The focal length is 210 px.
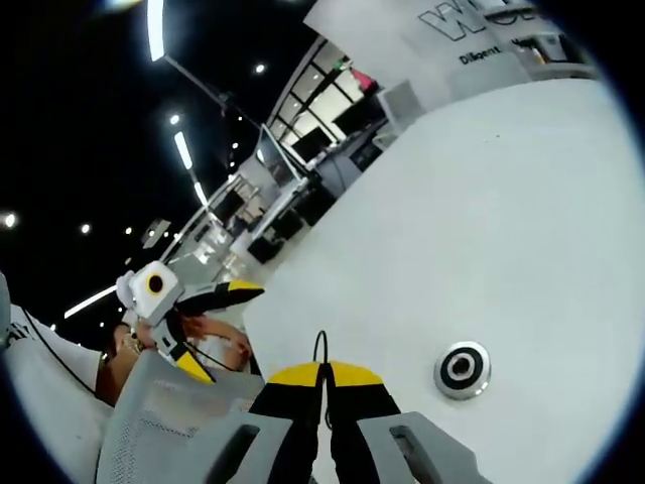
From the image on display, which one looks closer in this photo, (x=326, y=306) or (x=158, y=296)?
(x=158, y=296)

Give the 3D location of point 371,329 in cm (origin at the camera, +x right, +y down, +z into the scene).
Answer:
(5.0, 7.7, 21.6)

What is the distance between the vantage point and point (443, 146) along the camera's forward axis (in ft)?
1.34

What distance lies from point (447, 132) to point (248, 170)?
17.725ft

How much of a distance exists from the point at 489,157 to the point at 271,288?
546 mm

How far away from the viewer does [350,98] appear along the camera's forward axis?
2.83 meters

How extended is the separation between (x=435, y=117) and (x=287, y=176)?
66.4cm

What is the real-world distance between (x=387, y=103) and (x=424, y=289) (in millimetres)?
1575

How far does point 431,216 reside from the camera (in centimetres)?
27.5

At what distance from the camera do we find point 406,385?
14.2 cm

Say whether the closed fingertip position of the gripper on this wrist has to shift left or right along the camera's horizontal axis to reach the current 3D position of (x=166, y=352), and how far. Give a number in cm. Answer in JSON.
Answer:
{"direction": "left", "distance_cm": 18.2}

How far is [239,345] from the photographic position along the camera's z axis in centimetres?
70.4

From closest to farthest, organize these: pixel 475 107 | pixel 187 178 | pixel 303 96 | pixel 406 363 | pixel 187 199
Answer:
pixel 406 363
pixel 475 107
pixel 303 96
pixel 187 178
pixel 187 199

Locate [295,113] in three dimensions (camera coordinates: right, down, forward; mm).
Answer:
(-628, -3091, 3776)

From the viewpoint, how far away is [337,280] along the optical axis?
33.3 centimetres

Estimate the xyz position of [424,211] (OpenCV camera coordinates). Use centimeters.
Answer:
(15.2, -7.1, 29.5)

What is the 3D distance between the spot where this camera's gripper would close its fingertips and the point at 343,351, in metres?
0.10

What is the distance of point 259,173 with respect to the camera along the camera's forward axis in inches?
196.09

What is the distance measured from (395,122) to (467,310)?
161.5 cm

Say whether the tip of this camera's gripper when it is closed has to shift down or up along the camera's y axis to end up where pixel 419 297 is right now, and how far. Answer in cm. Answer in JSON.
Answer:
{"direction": "up", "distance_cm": 2.1}

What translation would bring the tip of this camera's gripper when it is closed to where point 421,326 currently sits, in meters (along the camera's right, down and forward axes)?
(0.085, 0.001, 0.049)

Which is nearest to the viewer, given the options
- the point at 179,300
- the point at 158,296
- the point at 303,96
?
the point at 158,296

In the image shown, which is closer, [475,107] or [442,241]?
[442,241]

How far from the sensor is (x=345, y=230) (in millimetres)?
452

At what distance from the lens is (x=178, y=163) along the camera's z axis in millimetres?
2967

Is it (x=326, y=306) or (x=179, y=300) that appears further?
(x=326, y=306)

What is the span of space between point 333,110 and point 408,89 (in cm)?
250.3
